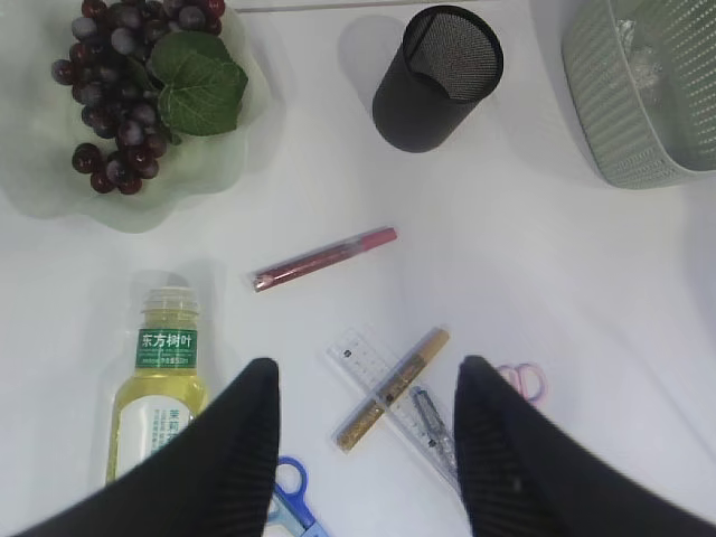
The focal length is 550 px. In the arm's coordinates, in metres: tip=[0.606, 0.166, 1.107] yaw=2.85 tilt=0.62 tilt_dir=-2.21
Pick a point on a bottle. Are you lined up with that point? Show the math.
Bottle: pixel (165, 394)
Where the gripper would land, going straight down: (262, 375)
Offset right in the picture ≈ -0.068 m
Offset up in the picture ≈ -0.011 m
Picture right, in the arm's axes = (cos(yaw), sin(yaw)) = (cos(2.85), sin(2.85)) = (-0.958, 0.287)
Picture up, in the arm's axes = (-sin(yaw), cos(yaw)) = (-0.287, -0.958)
Move = offset right · picture right + offset up · picture up = -0.068 · (-0.958, 0.287) + (-0.011) · (-0.287, -0.958) = (0.068, -0.009) m
Target = tip + move = (0.606, 0.166) + (0.068, -0.009) = (0.674, 0.157) m
Distance to move = √(0.068² + (-0.009)²) = 0.069 m
Lined up (within 0.02 m)? 0.069 ≥ 0.02, so no
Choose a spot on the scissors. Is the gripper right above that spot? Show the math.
Scissors: pixel (520, 377)
Where the gripper would land, going straight down: (262, 375)
Offset right in the picture ≈ 0.228 m
Offset up in the picture ≈ -0.001 m
Picture right, in the arm's axes = (cos(yaw), sin(yaw)) = (cos(2.85), sin(2.85)) = (-0.958, 0.287)
Picture up, in the arm's axes = (-sin(yaw), cos(yaw)) = (-0.287, -0.958)
Move = offset right · picture right + offset up · picture up = 0.228 · (-0.958, 0.287) + (-0.001) · (-0.287, -0.958) = (-0.218, 0.066) m
Target = tip + move = (0.606, 0.166) + (-0.218, 0.066) = (0.388, 0.232) m
Distance to move = √((-0.218)² + 0.066²) = 0.228 m
Lined up (within 0.02 m)? 0.228 ≥ 0.02, so no
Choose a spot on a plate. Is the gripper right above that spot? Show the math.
Plate: pixel (43, 128)
Where the gripper would land, going straight down: (262, 375)
Offset right in the picture ≈ -0.180 m
Offset up in the picture ≈ 0.192 m
Picture right, in the arm's axes = (cos(yaw), sin(yaw)) = (cos(2.85), sin(2.85)) = (-0.958, 0.287)
Picture up, in the arm's axes = (-sin(yaw), cos(yaw)) = (-0.287, -0.958)
Move = offset right · picture right + offset up · picture up = -0.180 · (-0.958, 0.287) + 0.192 · (-0.287, -0.958) = (0.117, -0.236) m
Target = tip + move = (0.606, 0.166) + (0.117, -0.236) = (0.723, -0.070) m
Distance to move = √(0.117² + (-0.236)²) = 0.263 m
Lined up (within 0.02 m)? 0.263 ≥ 0.02, so no
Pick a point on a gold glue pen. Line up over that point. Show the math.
Gold glue pen: pixel (392, 388)
Where the gripper would land, going straight down: (262, 375)
Offset right in the picture ≈ 0.106 m
Offset up in the picture ≈ -0.010 m
Picture right, in the arm's axes = (cos(yaw), sin(yaw)) = (cos(2.85), sin(2.85)) = (-0.958, 0.287)
Picture up, in the arm's axes = (-sin(yaw), cos(yaw)) = (-0.287, -0.958)
Move = offset right · picture right + offset up · picture up = 0.106 · (-0.958, 0.287) + (-0.010) · (-0.287, -0.958) = (-0.099, 0.040) m
Target = tip + move = (0.606, 0.166) + (-0.099, 0.040) = (0.507, 0.206) m
Distance to move = √((-0.099)² + 0.040²) = 0.107 m
Lined up to begin with (within 0.02 m)? 0.107 ≥ 0.02, so no
